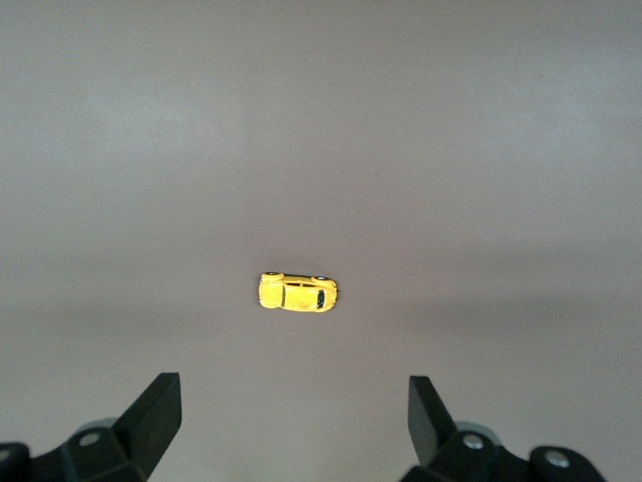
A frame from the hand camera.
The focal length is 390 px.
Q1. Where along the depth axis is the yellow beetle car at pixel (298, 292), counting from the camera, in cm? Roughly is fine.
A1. Approx. 51 cm.

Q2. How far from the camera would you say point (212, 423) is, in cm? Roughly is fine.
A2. Approx. 59 cm.

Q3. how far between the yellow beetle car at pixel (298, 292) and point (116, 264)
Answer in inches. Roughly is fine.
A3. Approx. 10 in.

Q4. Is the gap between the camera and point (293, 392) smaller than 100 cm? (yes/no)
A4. Yes.

